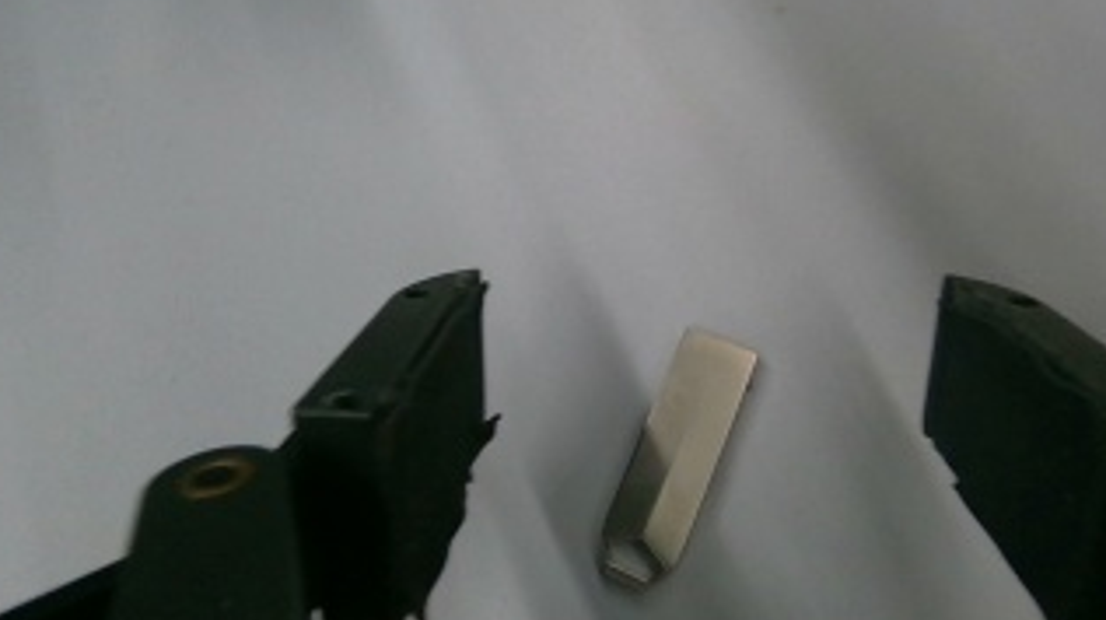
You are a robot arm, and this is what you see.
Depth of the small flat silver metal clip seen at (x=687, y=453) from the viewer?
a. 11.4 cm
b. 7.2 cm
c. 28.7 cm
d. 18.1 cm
a.
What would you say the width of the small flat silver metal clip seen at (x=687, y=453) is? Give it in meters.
0.011 m.
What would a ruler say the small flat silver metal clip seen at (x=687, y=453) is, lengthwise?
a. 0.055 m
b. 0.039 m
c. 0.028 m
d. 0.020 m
b.
